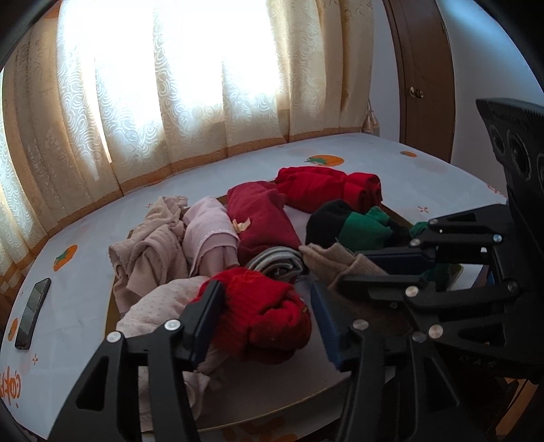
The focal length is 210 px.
Query: How far from the camera would you say the pale printed cloth seen at (374, 163) is, in centimetres?
Result: 36.1 cm
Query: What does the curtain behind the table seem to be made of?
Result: thin woven fabric
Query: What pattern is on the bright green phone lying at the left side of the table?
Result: The phone at the left is dark, not bright green, and shows no clear pattern.
Query: Can you tell if the red knit roll seen at (265, 306) is closer to the camera than the bright red roll seen at (326, 189)? (yes/no)
Result: yes
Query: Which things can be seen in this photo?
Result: rolled cloths, a box, a table, a phone, a curtain, a door, a black gripper
